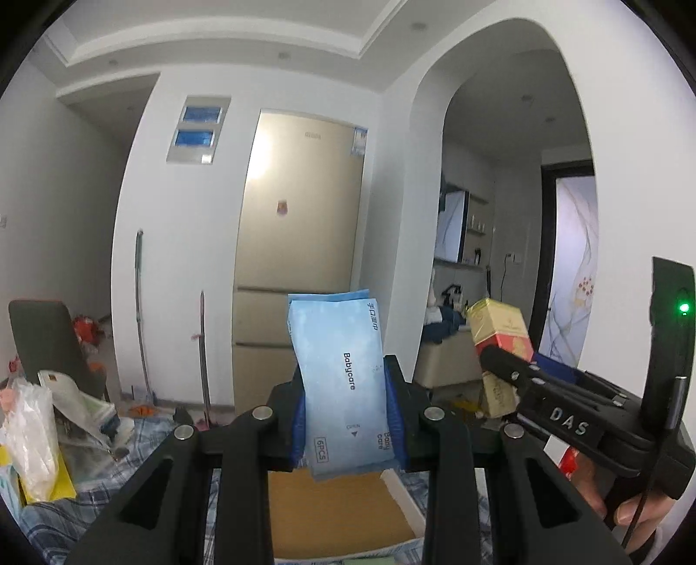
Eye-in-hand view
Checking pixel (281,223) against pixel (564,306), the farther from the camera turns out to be pixel (564,306).
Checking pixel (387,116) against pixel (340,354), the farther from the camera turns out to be pixel (387,116).
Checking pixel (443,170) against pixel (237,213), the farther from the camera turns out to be pixel (443,170).
